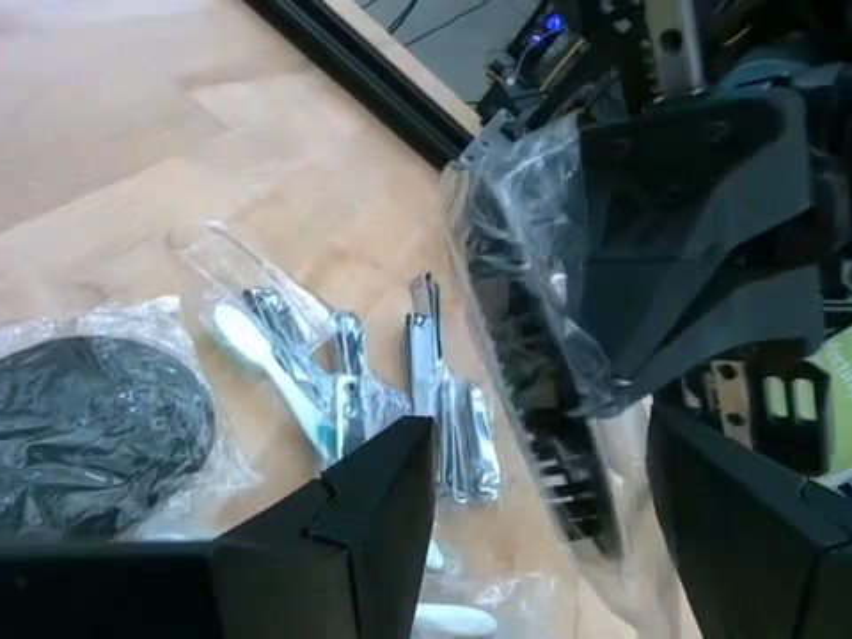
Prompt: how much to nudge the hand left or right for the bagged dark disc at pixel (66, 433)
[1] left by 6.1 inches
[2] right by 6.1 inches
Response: [1]

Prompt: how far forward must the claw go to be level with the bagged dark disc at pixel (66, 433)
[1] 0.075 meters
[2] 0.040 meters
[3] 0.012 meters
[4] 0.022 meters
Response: [1]

